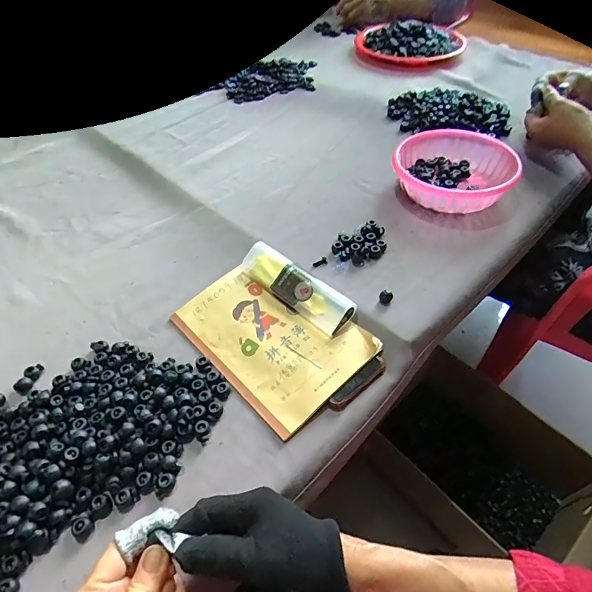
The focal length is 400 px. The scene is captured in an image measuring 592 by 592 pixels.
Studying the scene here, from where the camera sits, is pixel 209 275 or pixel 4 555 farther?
pixel 209 275

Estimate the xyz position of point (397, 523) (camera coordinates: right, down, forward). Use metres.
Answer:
(0.199, 0.446, 0.788)

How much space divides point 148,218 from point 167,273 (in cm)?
12.8

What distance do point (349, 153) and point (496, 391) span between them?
0.515m

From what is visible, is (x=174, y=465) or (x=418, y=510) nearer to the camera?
(x=174, y=465)

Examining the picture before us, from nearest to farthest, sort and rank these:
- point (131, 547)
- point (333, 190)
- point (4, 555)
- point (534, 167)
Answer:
1. point (131, 547)
2. point (4, 555)
3. point (333, 190)
4. point (534, 167)

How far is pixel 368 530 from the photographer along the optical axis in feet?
2.644

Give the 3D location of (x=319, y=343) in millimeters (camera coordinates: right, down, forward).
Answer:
(26, 52, 438)

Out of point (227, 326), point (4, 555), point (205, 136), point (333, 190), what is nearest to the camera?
point (4, 555)

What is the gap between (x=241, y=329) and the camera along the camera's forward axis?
0.459 metres

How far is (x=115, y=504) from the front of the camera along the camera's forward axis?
1.133 feet

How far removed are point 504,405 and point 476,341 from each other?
0.354 m

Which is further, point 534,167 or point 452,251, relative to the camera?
point 534,167

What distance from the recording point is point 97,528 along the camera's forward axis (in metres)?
0.340

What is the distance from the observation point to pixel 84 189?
2.240ft

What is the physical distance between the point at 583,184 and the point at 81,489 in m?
0.767

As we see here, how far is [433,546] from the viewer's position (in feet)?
2.474

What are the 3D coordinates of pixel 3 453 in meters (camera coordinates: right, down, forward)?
(-0.273, 0.147, 0.375)

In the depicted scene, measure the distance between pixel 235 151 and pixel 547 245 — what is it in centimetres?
54.3

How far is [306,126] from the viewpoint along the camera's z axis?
2.505ft

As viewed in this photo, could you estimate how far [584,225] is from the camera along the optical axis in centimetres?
66.5

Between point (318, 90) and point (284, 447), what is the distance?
2.600 feet

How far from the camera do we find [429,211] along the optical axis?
0.569m
